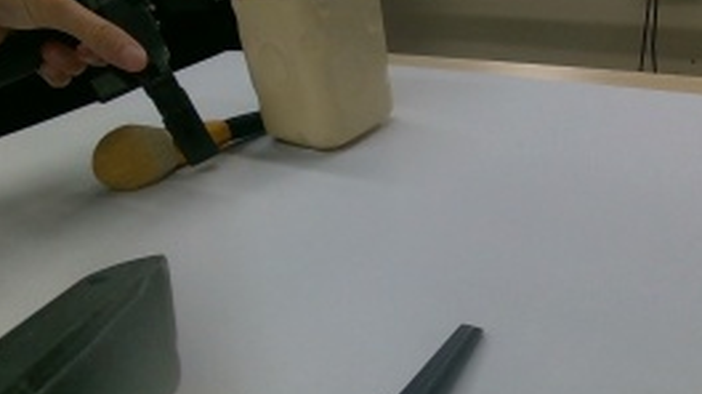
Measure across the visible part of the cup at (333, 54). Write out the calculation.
Real size: about 9.7 cm
Opposite edges: (250, 76), (384, 42)
Size in pixels = sqrt((384 - 250)^2 + (76 - 42)^2) = 138 px
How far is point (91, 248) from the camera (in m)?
0.336
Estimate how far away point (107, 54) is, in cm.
34.8
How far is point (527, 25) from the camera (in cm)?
154.1
